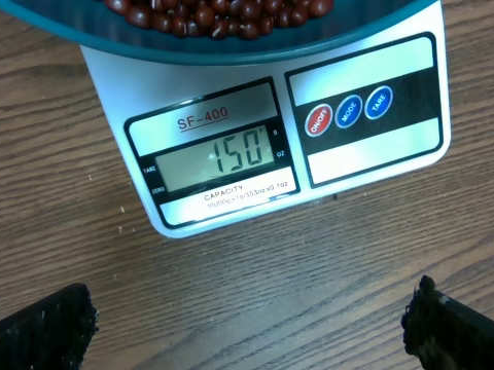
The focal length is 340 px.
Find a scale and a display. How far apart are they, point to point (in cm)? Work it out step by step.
Scale: at (248, 139), depth: about 15.4 cm
Display: at (225, 155), depth: about 15.5 cm
Offset across the image: about 1.3 cm
Depth offset = 15.5 - 15.4 = 0.1 cm
Distance = sqrt(offset across the image^2 + depth offset^2) = sqrt(1.3^2 + 0.1^2) = 1.3 cm
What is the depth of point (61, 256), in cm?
17.8
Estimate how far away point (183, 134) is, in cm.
15.0
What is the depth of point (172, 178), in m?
0.156
